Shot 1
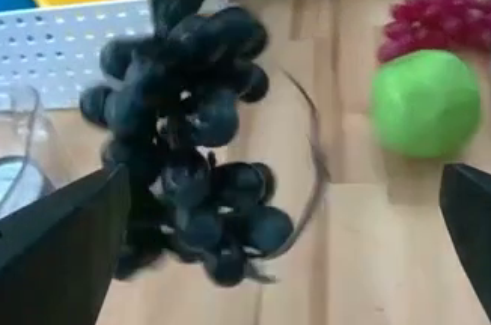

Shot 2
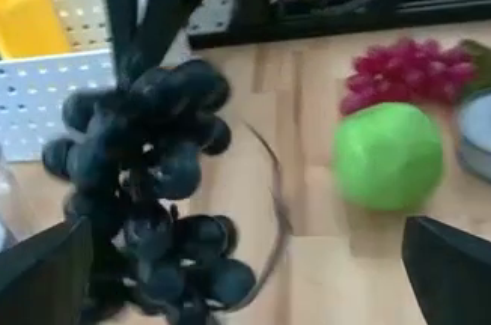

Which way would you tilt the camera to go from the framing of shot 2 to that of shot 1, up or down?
down
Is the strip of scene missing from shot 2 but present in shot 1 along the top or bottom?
bottom
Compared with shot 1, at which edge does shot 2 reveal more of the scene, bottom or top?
top
